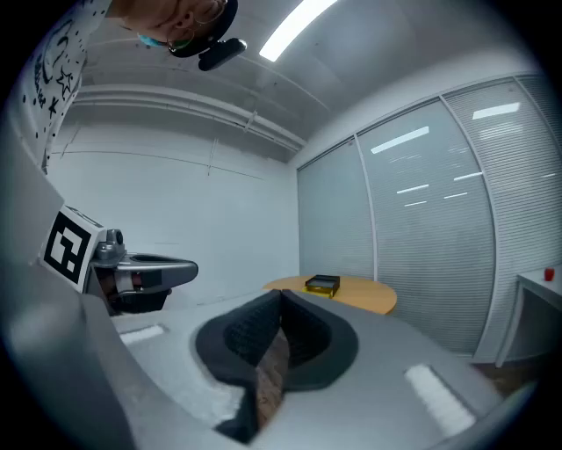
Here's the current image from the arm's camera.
**For this image, determine the depth of the round wooden table located at (370,297). (Unit: meters)**
0.67 metres

**Of the point at (235,158) and the point at (232,269), which sits deeper in the scene?**
the point at (235,158)

**The point at (355,303) or the point at (315,230): which one is farther away from the camera?**
the point at (315,230)

**Between the point at (228,194) and the point at (299,232), what's closest to the camera?**
the point at (228,194)

**distance camera the point at (221,236)
(Unit: meters)**
1.62 metres

